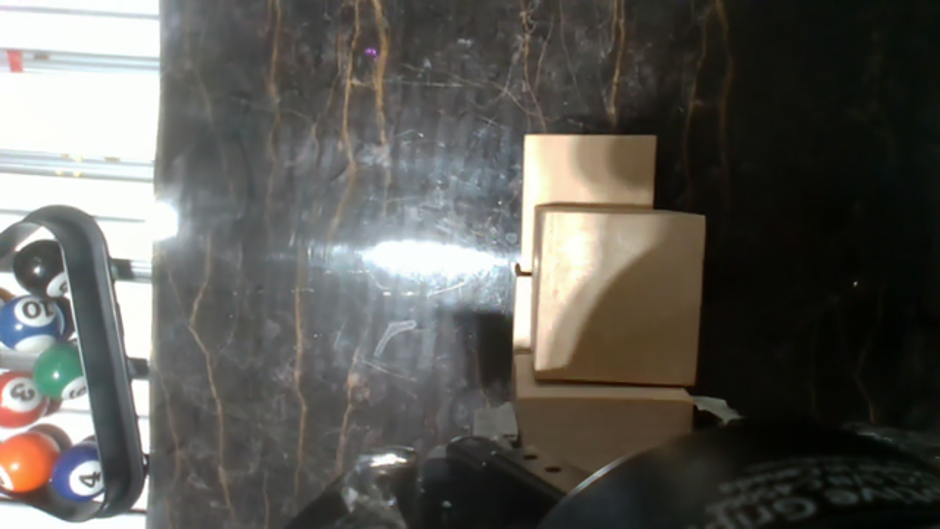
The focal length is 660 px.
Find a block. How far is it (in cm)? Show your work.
Location: (619, 256)
Edges: (612, 381), (621, 208)
Apparent size = sqrt((621 - 612)**2 + (381 - 208)**2) = 173 px
Actual size ~ 5.2 cm
Distance = focal length * actual size / apparent size = 660 * 5.2 / 173 = 19.8 cm
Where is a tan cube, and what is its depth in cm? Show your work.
Location: (582, 169)
Edges: (523, 203), (652, 203)
Apparent size = 652 - 523 = 129 px
Actual size ~ 4.7 cm
Distance = focal length * actual size / apparent size = 660 * 4.7 / 129 = 24.0 cm
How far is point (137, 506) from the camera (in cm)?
31.0
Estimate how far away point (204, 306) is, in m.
0.30
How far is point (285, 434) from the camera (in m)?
0.30
